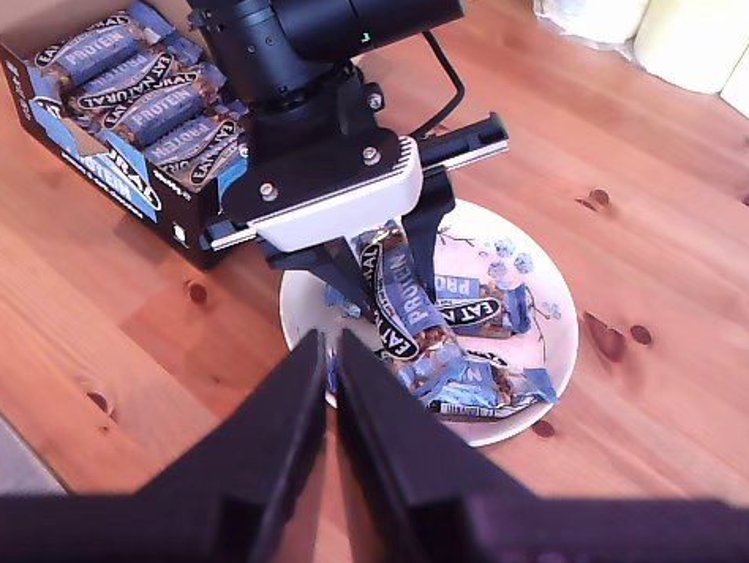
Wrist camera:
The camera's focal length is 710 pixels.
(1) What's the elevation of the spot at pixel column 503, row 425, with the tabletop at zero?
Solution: about 0.03 m
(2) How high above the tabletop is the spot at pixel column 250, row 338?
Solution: about 0.00 m
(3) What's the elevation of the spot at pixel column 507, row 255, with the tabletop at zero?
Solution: about 0.02 m
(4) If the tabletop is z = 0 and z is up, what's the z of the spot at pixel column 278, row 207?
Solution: about 0.21 m
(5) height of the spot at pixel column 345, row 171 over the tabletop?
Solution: about 0.22 m
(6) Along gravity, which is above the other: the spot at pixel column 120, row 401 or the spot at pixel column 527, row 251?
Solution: the spot at pixel column 527, row 251
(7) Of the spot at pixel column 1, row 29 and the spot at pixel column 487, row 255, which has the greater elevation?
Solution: the spot at pixel column 1, row 29
